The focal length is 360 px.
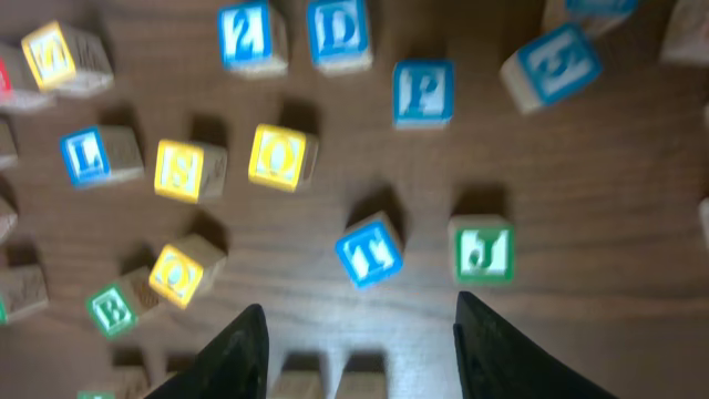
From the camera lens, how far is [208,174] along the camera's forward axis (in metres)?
0.220

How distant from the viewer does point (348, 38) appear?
0.614 feet

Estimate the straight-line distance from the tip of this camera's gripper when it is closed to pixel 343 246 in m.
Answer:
0.107

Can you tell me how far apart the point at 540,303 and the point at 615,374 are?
6.2 cm

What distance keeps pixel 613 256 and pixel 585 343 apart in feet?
0.182

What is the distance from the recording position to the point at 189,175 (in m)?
0.213

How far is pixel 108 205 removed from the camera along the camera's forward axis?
25.9 centimetres

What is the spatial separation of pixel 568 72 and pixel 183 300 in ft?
0.821

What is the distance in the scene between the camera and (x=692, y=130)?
0.193 meters

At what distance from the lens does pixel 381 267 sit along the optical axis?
0.656 feet

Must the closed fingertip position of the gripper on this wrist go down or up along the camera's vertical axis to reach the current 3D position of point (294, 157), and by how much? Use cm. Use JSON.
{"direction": "up", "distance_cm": 5.7}

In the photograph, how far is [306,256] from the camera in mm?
239

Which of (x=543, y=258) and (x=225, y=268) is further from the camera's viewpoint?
(x=225, y=268)

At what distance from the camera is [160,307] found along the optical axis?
0.261m

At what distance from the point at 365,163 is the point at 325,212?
0.134 ft

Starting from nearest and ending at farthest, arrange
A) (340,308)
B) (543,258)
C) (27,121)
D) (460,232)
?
(460,232) → (543,258) → (340,308) → (27,121)

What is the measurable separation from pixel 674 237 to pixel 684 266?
18mm

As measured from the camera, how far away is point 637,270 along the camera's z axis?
0.206m

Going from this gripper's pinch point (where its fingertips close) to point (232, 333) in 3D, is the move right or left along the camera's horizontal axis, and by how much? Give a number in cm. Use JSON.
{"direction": "left", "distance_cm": 2.5}

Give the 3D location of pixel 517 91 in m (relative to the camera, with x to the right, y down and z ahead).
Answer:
(0.092, -0.059, 0.198)

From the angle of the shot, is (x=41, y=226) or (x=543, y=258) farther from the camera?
(x=41, y=226)

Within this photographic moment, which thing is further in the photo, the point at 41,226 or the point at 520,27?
the point at 41,226

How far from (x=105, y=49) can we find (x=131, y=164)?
0.271ft

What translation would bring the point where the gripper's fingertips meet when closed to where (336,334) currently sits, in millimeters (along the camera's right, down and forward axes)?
(-10, 57, 148)

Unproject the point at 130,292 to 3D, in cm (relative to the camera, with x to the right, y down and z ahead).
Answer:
(-14.7, 6.3, 23.7)

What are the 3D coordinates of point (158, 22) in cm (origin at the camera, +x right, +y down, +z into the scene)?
(-12.7, -11.6, 23.5)

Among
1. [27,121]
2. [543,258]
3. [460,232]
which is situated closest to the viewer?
[460,232]
